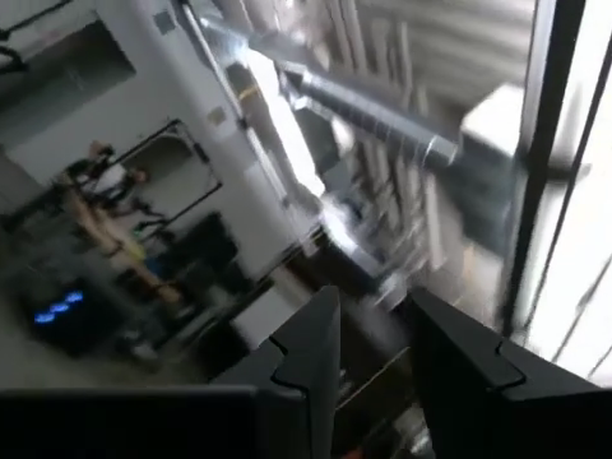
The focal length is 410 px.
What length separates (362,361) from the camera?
497.8 cm

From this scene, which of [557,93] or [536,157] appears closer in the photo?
[557,93]

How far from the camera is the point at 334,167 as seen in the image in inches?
165.90

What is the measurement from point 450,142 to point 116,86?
330.4 centimetres

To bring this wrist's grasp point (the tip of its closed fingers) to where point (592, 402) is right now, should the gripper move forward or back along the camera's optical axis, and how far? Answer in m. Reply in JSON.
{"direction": "back", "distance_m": 0.070}

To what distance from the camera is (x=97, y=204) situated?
344.8 cm

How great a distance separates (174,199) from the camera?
4414 mm

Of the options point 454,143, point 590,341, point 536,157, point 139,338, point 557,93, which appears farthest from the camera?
point 139,338

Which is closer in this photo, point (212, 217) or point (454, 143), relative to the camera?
point (454, 143)

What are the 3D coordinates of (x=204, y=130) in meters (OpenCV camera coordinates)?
(-1.054, -1.037, 4.425)

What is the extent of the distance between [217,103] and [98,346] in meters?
2.557

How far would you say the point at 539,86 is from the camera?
156.4 cm

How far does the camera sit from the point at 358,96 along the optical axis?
9.640 ft

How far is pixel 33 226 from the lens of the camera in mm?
3344

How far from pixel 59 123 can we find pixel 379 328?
13.457 ft

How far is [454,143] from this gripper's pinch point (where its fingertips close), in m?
2.536

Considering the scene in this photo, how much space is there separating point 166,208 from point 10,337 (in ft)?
6.238

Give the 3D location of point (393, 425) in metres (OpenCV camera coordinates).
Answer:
(0.979, 2.184, 4.513)

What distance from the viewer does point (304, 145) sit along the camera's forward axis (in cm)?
401.7

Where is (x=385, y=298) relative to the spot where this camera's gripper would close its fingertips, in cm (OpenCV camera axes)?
(99.5, 85.7, 504.8)

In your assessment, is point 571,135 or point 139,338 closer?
point 571,135

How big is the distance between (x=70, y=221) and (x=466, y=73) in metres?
3.008

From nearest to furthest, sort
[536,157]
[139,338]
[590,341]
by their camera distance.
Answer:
[536,157]
[590,341]
[139,338]

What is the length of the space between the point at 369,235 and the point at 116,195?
2.569 meters

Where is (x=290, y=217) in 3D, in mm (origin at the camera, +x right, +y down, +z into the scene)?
(-178, -143, 4932)

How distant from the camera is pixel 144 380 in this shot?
409.1 cm

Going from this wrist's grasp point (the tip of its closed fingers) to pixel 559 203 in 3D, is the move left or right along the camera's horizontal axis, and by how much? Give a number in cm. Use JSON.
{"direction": "right", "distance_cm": 118.4}
